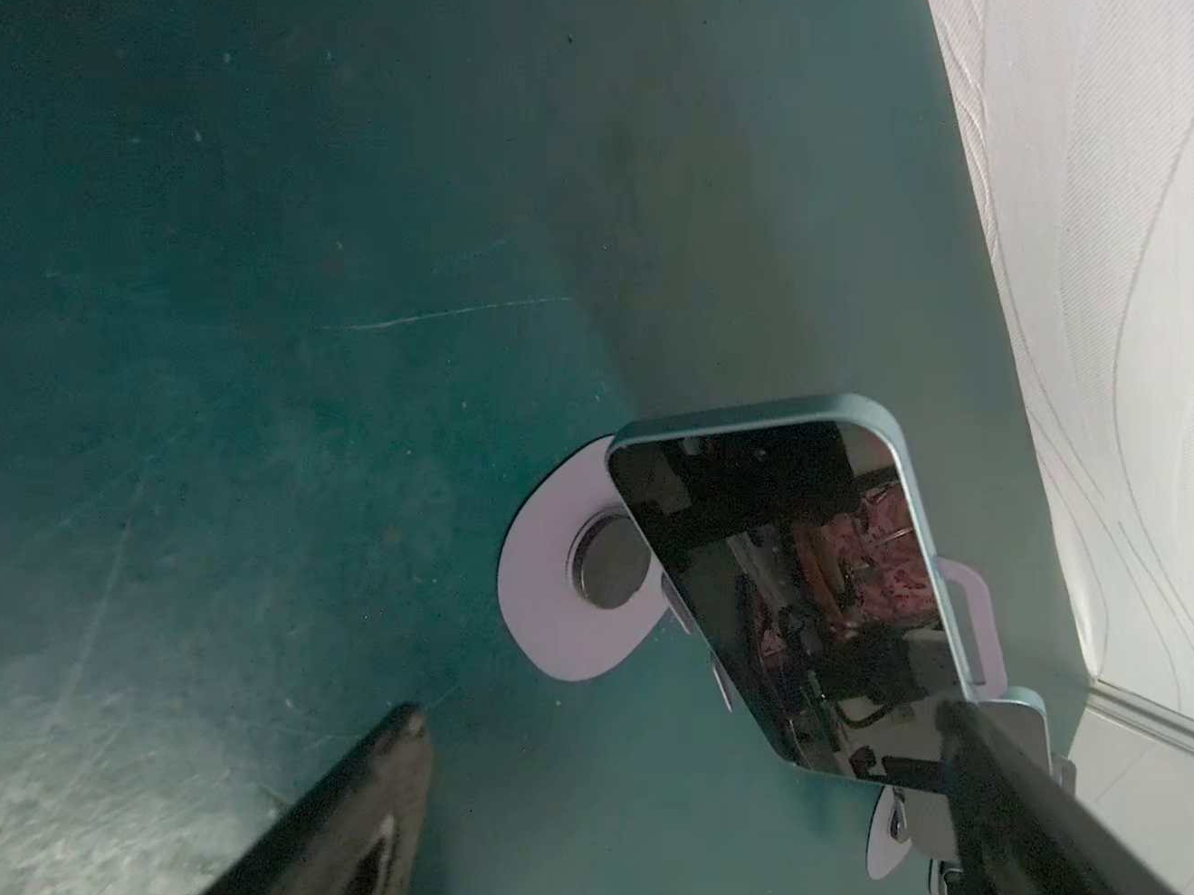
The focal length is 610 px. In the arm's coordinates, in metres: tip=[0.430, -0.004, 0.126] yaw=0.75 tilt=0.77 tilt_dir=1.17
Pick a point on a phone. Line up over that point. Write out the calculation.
Phone: pixel (773, 499)
Spot straight below the gripper: (407, 520)
Gap right in the picture ≈ 0.049 m
Gap up in the picture ≈ 0.020 m
Picture right, in the arm's axes = (cos(yaw), sin(yaw)) = (cos(0.75), sin(0.75)) = (0.732, 0.682)
Picture up, in the arm's axes = (-sin(yaw), cos(yaw)) = (-0.682, 0.732)
Move = gap right × picture right + gap up × picture up = 0.049 × (0.732, 0.682) + 0.020 × (-0.682, 0.732) = (0.022, 0.048) m
New position = tip + move = (0.430, -0.004) + (0.022, 0.048) = (0.452, 0.044) m
Length of the move = √(0.022² + 0.048²) = 0.053 m
Already lined up (within 0.02 m)? 0.053 ≥ 0.02, so no
